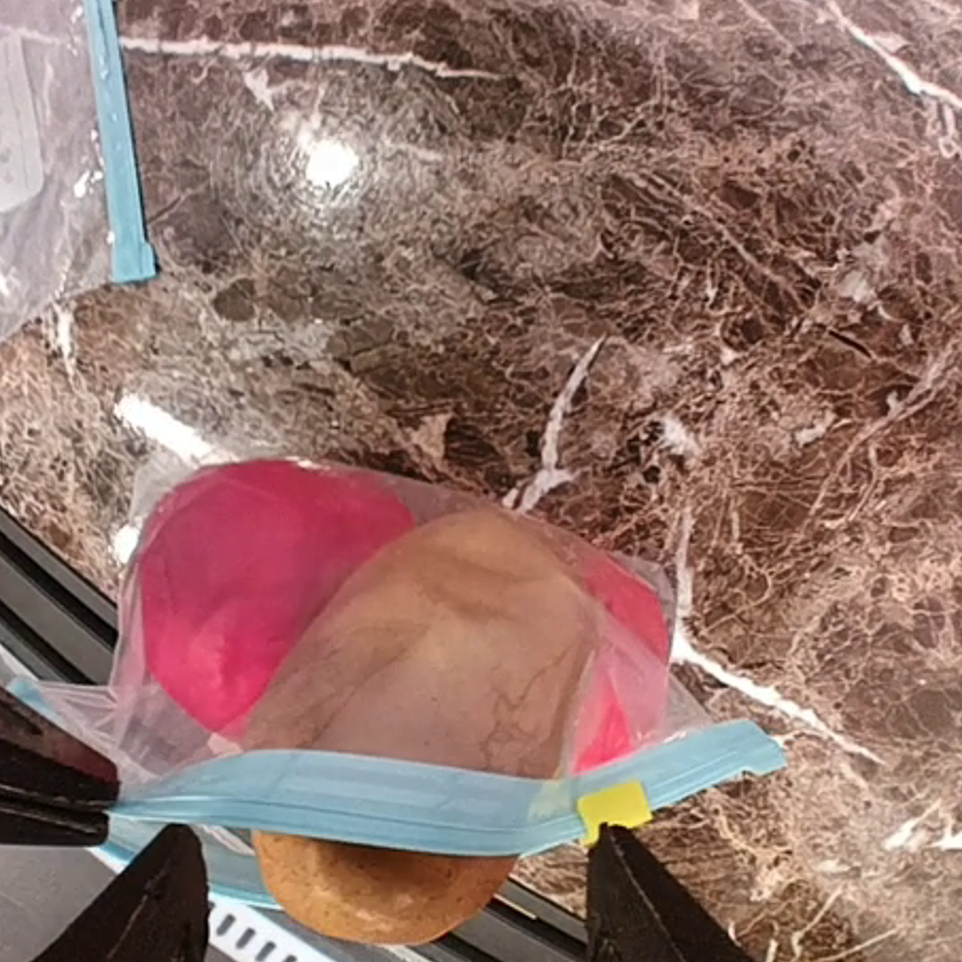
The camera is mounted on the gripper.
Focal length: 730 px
Q: How big is the sideways gap from the hand to the bag seen at x=15, y=117, and which way in cm? Round it. Digits only. Positive means left.
A: 17
Q: After going 10cm forward, am I still short of the bag seen at x=15, y=117?
A: yes
